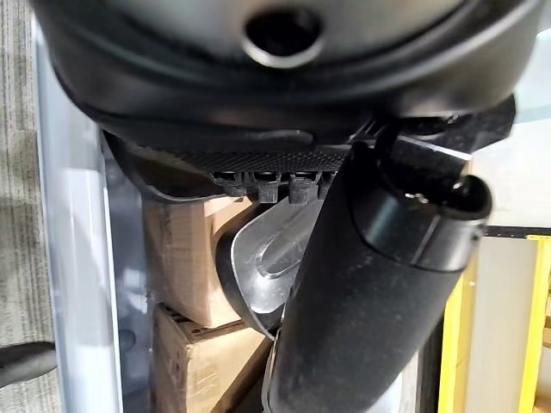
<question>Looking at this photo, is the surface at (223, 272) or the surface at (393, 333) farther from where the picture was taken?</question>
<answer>The surface at (223, 272)</answer>
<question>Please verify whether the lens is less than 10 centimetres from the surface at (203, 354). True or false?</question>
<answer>False</answer>
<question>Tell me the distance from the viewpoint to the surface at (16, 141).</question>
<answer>46.8 centimetres</answer>
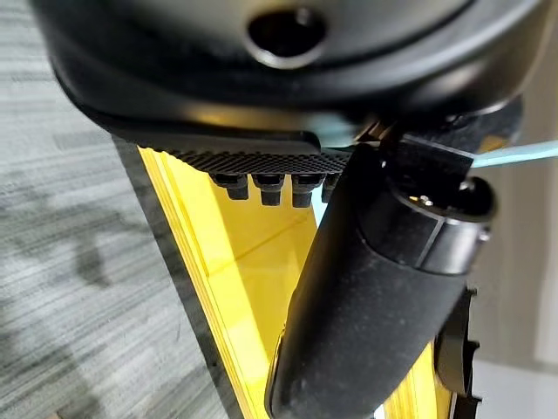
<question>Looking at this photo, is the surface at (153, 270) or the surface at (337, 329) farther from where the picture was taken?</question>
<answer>The surface at (153, 270)</answer>
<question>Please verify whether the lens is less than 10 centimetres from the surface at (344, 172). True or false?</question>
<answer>True</answer>
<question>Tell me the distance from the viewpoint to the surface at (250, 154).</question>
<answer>7.9 centimetres</answer>
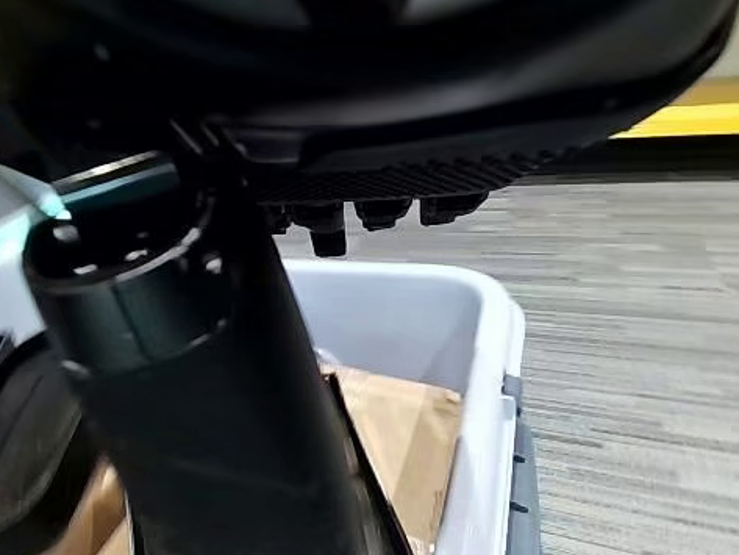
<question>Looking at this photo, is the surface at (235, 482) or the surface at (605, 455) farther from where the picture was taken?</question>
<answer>The surface at (605, 455)</answer>
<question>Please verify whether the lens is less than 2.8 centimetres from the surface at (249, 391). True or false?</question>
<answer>False</answer>
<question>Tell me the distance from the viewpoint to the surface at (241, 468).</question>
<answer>6.1 centimetres</answer>
